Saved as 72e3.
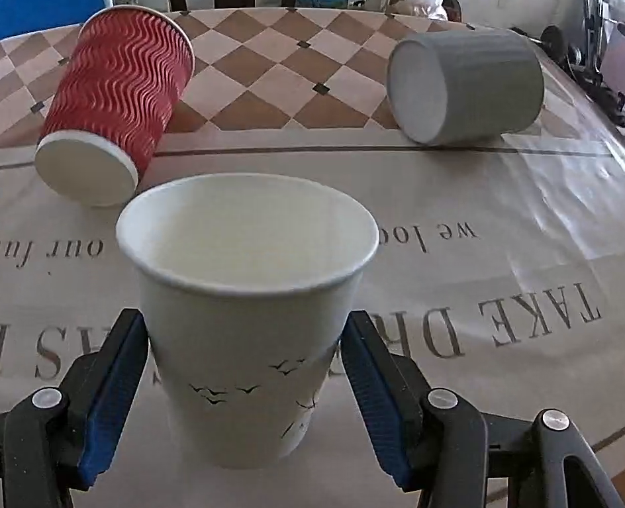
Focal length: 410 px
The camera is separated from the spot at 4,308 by 6.7 in.
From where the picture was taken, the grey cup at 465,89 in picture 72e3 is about 9.2 in away.
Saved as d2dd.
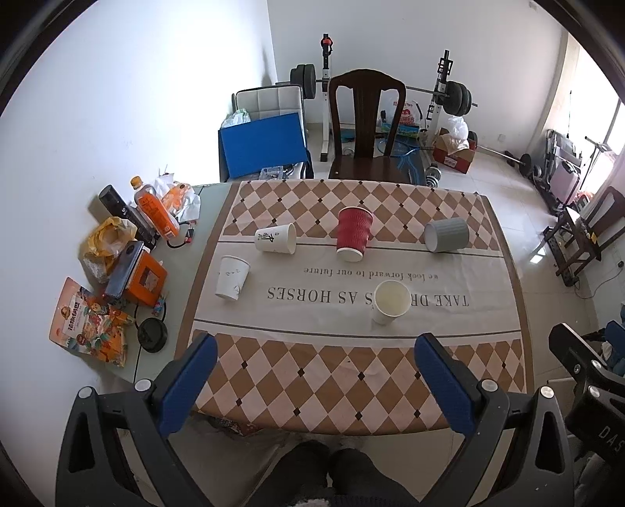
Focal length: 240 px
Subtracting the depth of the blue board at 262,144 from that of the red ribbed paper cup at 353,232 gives -23.9 in.
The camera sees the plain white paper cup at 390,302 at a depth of 17.4 in.
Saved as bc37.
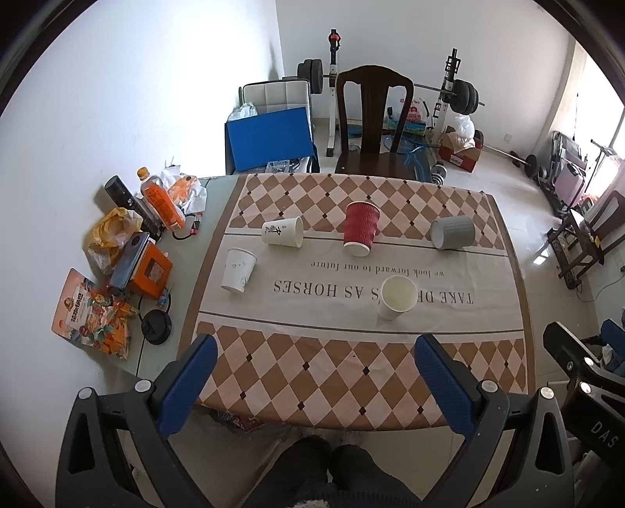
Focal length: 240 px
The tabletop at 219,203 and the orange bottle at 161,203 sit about 7.7 in from each other.
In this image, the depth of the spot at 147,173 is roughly 18.8 in.
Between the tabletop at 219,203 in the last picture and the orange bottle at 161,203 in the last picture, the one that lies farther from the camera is the tabletop.
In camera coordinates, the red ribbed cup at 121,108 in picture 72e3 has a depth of 7.3 in.
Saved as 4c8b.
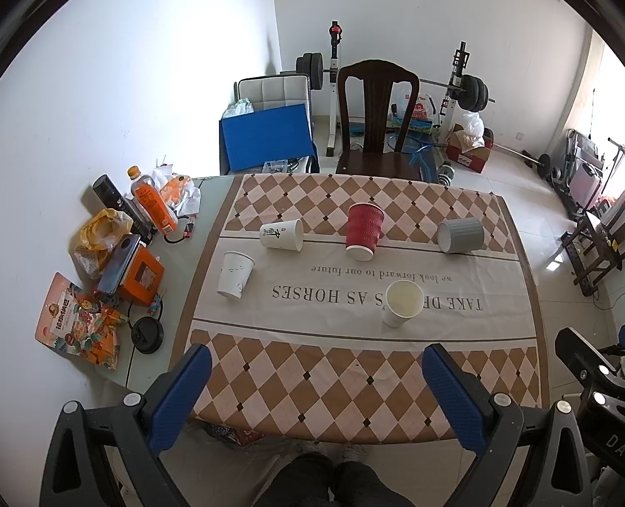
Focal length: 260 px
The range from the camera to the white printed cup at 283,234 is 22.1 in.
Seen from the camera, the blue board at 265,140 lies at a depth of 47.0 in.
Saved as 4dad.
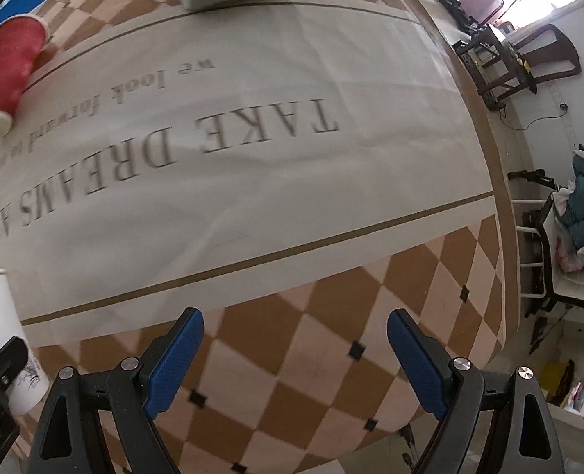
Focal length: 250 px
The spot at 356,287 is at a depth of 6.6 in.
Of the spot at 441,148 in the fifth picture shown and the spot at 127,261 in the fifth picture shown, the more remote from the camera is the spot at 441,148 in the fifth picture shown.
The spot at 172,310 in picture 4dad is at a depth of 5.6 in.
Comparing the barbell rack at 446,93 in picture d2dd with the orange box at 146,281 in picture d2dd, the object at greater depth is the barbell rack.
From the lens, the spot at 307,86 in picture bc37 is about 41.7 in away.
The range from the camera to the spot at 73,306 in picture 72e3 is 7.0 in.
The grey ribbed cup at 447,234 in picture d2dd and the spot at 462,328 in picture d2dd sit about 8.9 in from each other.
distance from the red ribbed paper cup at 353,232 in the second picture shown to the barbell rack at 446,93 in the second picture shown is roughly 76.0 in
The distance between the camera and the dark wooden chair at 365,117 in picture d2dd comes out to 44.1 in.
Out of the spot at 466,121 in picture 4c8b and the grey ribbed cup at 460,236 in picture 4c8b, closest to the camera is the grey ribbed cup at 460,236 in picture 4c8b.
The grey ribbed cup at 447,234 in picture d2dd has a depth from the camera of 20.3 in.
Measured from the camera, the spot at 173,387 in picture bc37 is 2.8 in away.
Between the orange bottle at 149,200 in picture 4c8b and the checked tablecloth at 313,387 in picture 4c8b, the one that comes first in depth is the checked tablecloth.
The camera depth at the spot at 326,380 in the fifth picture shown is 6.4 in.
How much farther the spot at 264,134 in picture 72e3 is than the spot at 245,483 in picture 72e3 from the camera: 4.9 in.
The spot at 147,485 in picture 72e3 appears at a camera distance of 5.5 in.
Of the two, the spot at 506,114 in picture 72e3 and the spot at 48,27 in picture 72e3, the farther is the spot at 48,27 in picture 72e3.
